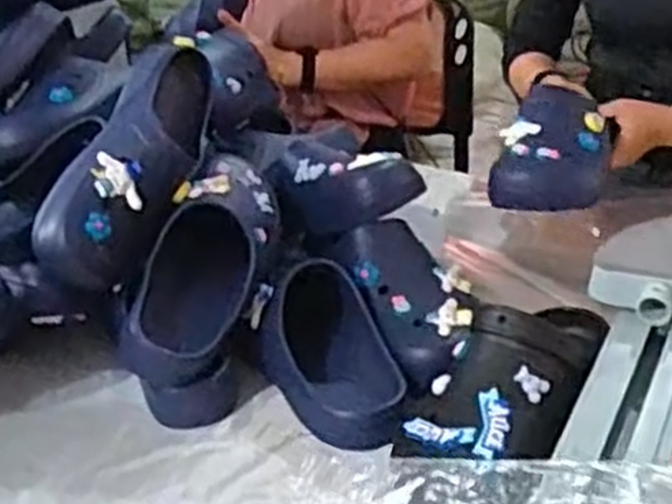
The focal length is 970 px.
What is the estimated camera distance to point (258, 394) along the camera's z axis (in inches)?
36.36

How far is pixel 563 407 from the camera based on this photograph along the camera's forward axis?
766mm

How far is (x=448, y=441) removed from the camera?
744 mm

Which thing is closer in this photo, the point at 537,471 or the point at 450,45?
the point at 537,471

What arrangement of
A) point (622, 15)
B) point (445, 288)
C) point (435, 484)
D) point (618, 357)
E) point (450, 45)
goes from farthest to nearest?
point (450, 45), point (622, 15), point (445, 288), point (618, 357), point (435, 484)

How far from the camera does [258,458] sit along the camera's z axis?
2.768ft

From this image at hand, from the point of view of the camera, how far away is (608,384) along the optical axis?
78.6 cm

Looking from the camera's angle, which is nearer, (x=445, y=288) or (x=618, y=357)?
(x=618, y=357)

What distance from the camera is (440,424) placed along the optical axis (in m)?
0.783

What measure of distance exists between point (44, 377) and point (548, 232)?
65.4cm

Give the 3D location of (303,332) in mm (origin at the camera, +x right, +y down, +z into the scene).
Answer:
(-32, 77, 953)

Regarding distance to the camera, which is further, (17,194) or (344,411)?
(17,194)

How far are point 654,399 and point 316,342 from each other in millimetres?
321

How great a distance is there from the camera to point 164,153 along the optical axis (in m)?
0.909

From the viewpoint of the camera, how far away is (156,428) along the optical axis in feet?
2.897

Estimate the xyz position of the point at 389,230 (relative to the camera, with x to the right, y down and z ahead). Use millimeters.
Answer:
(56, -24, 1009)

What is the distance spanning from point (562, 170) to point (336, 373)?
0.342 metres

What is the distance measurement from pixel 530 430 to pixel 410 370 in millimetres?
153

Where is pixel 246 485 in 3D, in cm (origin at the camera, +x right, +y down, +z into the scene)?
(-7.4, 19.1, 81.2)

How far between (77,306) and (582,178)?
546mm

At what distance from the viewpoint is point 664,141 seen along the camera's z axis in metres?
1.222

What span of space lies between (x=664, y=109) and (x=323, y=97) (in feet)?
2.178

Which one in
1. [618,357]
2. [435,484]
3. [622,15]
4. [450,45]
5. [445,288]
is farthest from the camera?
[450,45]
